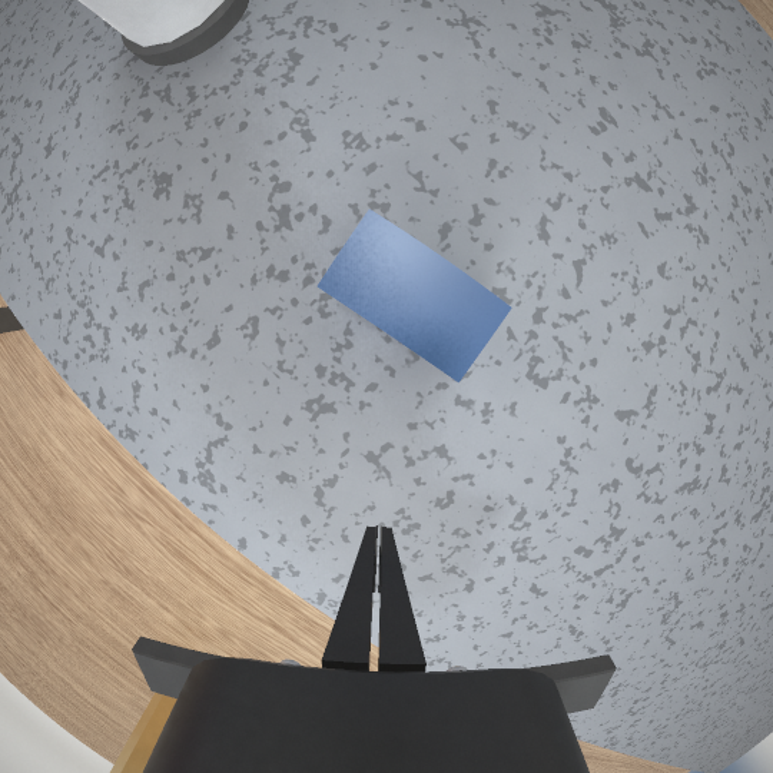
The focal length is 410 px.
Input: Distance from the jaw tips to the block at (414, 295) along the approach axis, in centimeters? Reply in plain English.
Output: The fingertips would come level with the block at (414, 295) after a forward move of 3.7 cm.
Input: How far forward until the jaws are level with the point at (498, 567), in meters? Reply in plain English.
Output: Looking down the gripper's axis, the fingertips are behind the point at (498, 567) by 0.087 m.
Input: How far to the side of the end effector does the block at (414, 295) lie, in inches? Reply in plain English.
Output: The arm's lateral step to align the jaws with the block at (414, 295) is 0.5 in right.
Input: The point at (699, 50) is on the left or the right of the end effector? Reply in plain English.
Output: Compared with the jaws, the point at (699, 50) is off to the right.
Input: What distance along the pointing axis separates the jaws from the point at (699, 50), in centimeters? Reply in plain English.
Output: Counting only the direction the gripper points, the point at (699, 50) is ahead of the jaw tips by 7.6 cm.
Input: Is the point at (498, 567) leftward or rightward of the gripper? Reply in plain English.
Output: The lateral correction needed for the point at (498, 567) is to the right.
